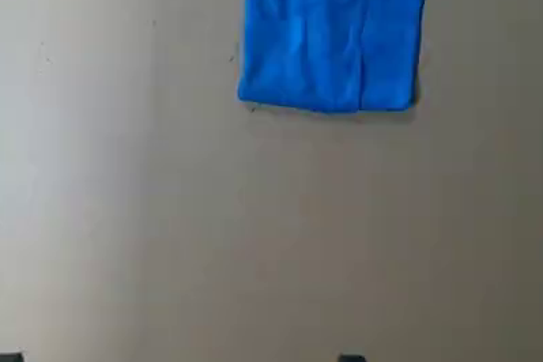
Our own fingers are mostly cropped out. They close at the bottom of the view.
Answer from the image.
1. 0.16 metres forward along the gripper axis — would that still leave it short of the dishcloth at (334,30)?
Yes.
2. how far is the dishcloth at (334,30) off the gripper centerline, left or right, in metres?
It comes to 0.122 metres to the right.
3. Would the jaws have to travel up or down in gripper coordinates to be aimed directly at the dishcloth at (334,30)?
Move up.
